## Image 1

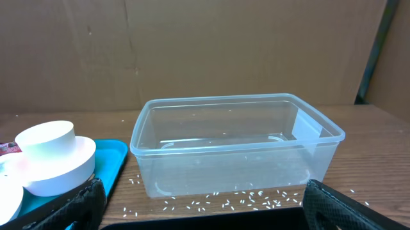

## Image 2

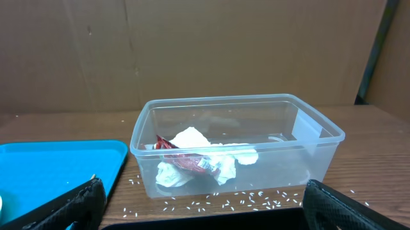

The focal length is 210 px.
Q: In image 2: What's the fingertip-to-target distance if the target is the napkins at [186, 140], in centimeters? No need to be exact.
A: Roughly 34 cm.
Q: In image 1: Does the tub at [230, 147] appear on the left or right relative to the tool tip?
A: Right, I think.
